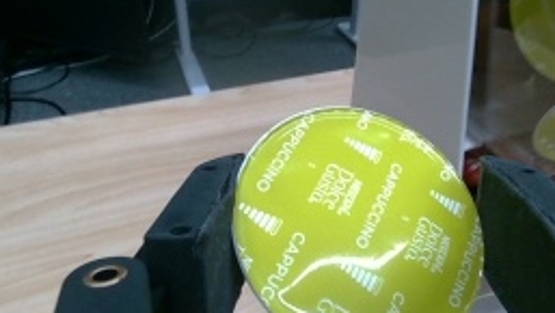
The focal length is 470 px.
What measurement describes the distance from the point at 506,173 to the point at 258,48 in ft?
6.37

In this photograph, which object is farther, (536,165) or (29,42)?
(29,42)

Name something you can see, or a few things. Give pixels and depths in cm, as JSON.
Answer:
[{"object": "coffee capsule", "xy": [359, 232], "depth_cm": 7.7}]

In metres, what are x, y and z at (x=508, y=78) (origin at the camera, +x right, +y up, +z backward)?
(0.090, 0.030, -0.176)

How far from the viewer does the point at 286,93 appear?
47.7 centimetres

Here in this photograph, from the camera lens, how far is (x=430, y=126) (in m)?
0.21

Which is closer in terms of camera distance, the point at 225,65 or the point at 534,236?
the point at 534,236

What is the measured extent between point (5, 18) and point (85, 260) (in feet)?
5.65

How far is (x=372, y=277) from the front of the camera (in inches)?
2.94

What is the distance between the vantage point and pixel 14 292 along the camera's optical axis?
29.6 centimetres

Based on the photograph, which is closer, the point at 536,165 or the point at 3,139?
the point at 536,165

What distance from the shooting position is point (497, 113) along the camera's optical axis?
0.613ft

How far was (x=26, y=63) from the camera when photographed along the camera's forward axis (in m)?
1.80

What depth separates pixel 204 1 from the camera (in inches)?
85.91

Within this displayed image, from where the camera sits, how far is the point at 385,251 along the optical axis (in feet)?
0.25

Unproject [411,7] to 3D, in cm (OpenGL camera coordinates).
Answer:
(6.1, 6.7, -20.8)

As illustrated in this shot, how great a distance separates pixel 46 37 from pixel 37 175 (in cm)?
154.7

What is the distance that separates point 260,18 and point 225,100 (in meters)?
1.82
